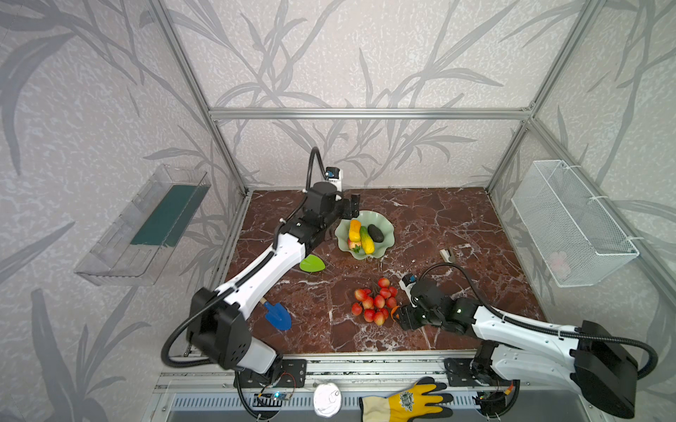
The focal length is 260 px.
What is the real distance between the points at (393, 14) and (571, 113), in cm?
63.8
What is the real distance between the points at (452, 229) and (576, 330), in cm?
65.2
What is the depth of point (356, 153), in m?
1.137
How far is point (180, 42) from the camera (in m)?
0.784
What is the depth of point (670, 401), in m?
0.573
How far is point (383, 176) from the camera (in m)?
1.226
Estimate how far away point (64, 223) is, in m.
0.511
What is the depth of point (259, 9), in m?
0.735
